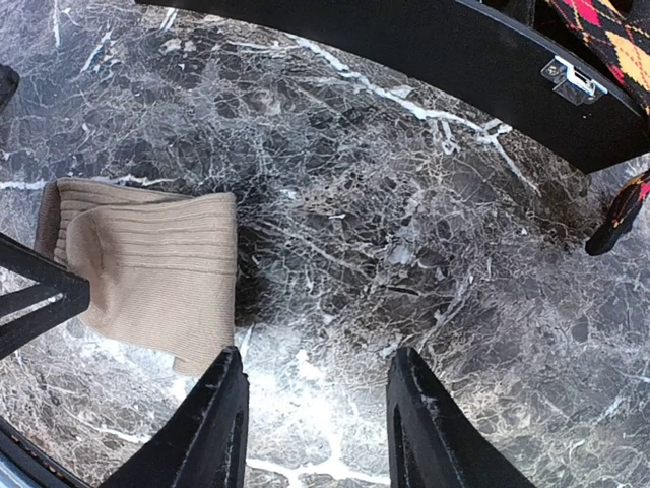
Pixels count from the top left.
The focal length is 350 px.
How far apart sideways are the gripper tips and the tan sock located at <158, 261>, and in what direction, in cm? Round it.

That's 8 cm left.

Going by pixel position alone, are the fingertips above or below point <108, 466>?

In the picture, the fingertips are above point <108, 466>.

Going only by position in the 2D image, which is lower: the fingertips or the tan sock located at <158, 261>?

The fingertips are lower in the 2D image.

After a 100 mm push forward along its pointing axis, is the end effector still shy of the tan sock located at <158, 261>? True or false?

False.

